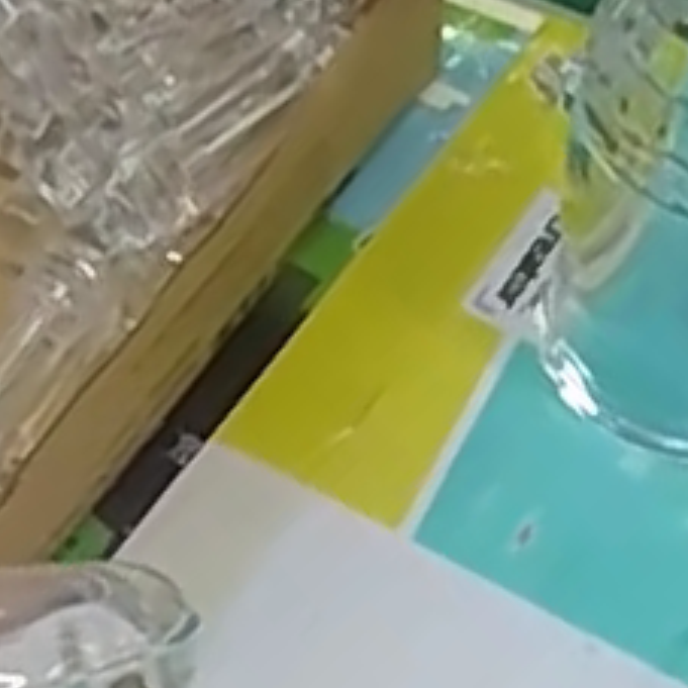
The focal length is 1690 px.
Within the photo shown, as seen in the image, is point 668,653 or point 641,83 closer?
point 641,83

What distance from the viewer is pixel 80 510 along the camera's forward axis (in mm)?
410

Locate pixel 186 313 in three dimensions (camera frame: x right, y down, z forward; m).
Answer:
(-0.038, -0.007, 0.407)

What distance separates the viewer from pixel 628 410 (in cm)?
43.6

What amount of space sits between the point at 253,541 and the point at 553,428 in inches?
3.32

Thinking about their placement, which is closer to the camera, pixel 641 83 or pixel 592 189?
pixel 641 83

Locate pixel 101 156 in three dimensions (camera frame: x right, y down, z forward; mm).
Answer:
(-64, -50, 447)

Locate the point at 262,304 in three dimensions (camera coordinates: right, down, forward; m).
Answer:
(-0.022, -0.011, 0.455)

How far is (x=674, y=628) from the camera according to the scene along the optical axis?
1.310 feet

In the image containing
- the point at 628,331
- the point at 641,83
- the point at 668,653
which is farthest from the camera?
the point at 628,331

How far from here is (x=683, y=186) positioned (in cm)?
35.5

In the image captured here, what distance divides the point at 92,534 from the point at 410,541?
7.8 centimetres

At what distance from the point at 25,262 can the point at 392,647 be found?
0.147 metres

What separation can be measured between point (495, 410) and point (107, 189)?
0.115m

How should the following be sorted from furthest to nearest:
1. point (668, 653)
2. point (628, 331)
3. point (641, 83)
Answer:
point (628, 331) > point (668, 653) > point (641, 83)

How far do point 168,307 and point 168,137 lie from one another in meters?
0.064

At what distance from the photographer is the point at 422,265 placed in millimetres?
464

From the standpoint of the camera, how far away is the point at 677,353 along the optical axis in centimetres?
43.2

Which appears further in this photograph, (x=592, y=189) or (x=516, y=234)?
(x=516, y=234)

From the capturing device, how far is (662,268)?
44.0cm

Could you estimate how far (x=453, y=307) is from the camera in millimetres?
455

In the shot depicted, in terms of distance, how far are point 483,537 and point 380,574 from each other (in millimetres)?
29

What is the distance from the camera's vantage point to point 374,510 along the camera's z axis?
0.416 meters
